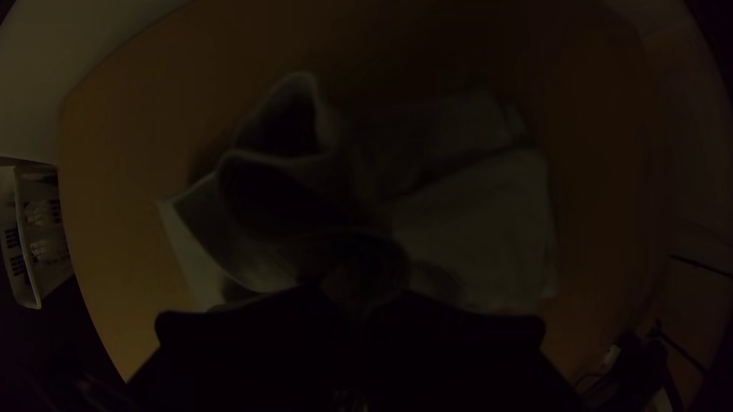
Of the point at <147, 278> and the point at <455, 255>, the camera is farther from the point at <147, 278>.
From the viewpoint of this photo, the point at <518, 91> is 219mm away.
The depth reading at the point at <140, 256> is 238mm.
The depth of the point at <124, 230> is 235mm.
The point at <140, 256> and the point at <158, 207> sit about 72mm from each other.
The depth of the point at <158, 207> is 232mm.
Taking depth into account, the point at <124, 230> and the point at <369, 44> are 349mm apart.
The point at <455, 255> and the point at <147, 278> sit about 333mm from each other.
